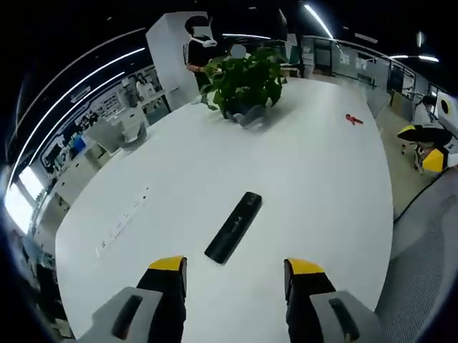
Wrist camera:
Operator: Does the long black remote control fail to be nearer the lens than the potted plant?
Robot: no
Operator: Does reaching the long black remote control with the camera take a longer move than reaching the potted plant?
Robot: no
